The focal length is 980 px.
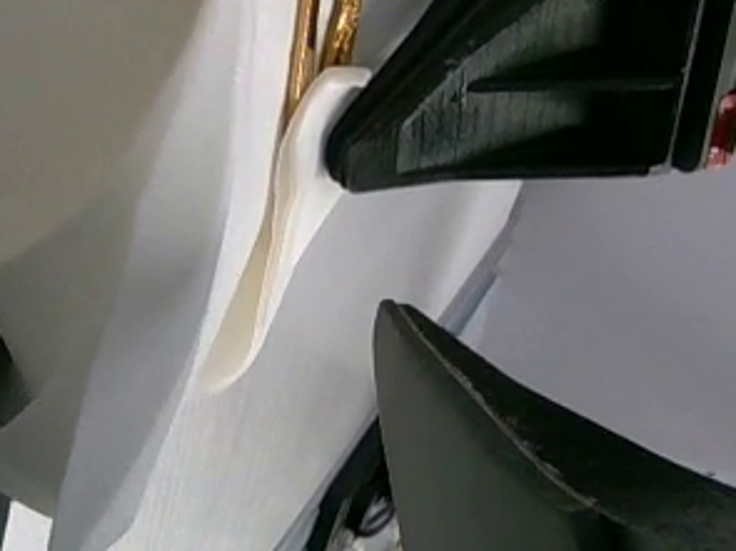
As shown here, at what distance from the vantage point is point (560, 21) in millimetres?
225

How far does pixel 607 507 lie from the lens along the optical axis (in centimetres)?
7.8

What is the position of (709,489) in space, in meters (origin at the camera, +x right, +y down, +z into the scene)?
(0.027, 0.017, 0.087)

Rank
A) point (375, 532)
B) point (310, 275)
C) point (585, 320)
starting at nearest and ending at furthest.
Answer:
point (310, 275), point (375, 532), point (585, 320)

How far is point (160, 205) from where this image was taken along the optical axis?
0.128 meters

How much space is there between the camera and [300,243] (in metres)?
0.223

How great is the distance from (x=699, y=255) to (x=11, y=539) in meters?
0.733

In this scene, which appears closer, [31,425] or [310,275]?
[31,425]

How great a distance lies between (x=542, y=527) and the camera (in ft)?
0.264

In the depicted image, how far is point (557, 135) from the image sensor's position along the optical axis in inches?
9.55

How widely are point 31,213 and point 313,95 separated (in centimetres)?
8.5

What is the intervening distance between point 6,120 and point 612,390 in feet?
2.715

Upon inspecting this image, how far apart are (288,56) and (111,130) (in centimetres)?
5.7

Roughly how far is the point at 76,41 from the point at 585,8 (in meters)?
0.147

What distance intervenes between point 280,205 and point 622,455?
0.119 meters

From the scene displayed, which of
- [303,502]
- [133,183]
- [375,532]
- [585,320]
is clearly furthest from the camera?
[585,320]

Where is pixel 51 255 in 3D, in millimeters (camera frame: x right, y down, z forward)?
(-41, -2, 122)

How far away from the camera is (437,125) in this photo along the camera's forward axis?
22.3cm

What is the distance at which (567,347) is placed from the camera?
0.889 metres

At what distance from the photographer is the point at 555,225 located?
0.848 meters

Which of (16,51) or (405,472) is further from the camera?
(405,472)

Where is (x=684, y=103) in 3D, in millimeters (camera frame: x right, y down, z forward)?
(73, -41, 242)
